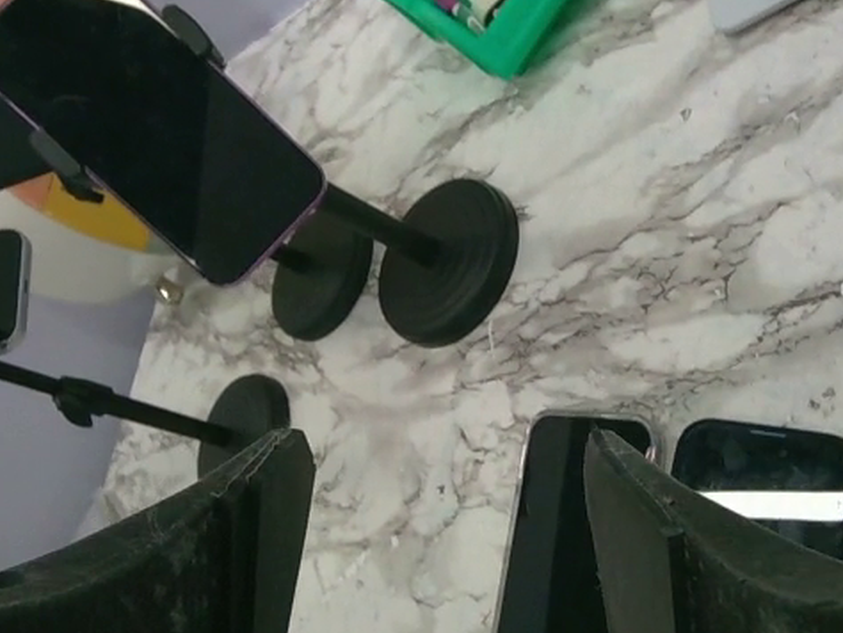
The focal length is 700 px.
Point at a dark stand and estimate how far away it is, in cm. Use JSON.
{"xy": [249, 408], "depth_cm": 54.4}
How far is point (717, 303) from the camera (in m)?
0.319
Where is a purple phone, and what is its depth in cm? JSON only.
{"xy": [77, 52], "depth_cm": 28.8}
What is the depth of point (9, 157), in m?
0.362
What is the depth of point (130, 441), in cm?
73.0
